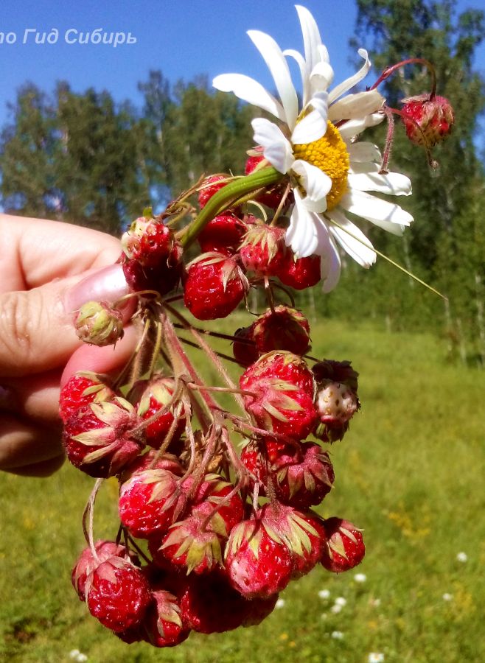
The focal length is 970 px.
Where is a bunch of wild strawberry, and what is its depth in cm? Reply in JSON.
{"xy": [189, 439], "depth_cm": 21.4}
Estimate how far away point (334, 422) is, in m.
0.216
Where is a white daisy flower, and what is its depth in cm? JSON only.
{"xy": [323, 149], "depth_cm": 20.7}
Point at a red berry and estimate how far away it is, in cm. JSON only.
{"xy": [258, 557], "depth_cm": 20.1}
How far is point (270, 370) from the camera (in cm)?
21.1
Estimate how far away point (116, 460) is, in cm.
20.8
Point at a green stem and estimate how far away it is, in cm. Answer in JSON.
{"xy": [229, 198], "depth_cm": 19.9}
